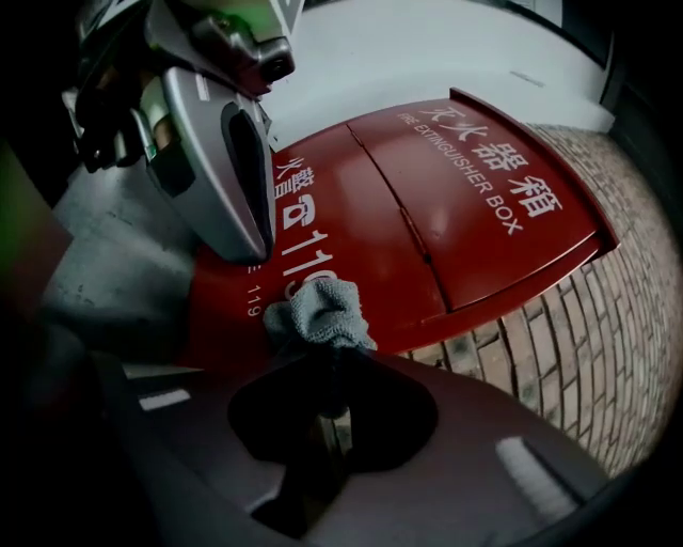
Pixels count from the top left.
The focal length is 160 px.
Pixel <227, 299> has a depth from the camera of 16 centimetres.
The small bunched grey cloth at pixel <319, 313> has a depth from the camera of 10 centimetres.
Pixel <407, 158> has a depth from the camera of 15 centimetres.
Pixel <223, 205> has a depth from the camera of 6 centimetres.
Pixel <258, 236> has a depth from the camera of 8 centimetres.
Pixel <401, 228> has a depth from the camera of 13 centimetres.
